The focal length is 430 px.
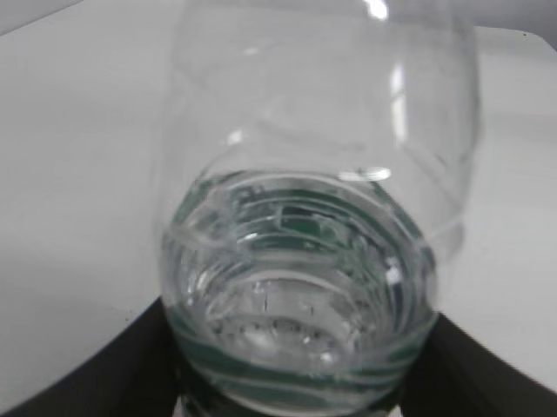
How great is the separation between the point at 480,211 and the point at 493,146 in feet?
0.269

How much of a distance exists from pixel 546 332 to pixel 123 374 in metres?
0.184

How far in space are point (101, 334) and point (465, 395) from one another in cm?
14.8

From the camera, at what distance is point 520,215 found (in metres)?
0.251

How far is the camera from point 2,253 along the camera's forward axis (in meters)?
0.208

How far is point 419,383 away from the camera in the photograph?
0.096 meters

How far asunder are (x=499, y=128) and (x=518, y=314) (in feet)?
0.598

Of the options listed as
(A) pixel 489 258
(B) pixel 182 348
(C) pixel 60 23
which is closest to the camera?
(B) pixel 182 348

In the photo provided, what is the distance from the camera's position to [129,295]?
0.193m

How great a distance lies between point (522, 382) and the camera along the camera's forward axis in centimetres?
7.5

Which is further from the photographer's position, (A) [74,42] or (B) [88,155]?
(A) [74,42]

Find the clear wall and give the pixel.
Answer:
[322, 130]

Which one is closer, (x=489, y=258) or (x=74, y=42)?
(x=489, y=258)

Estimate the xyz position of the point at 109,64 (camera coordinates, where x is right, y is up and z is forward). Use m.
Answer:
(-0.154, 0.118, 0.391)

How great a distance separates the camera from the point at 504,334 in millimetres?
185

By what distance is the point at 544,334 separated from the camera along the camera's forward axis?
0.615 feet

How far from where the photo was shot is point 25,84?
351 millimetres

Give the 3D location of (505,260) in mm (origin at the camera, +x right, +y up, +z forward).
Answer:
(116, -34, 221)
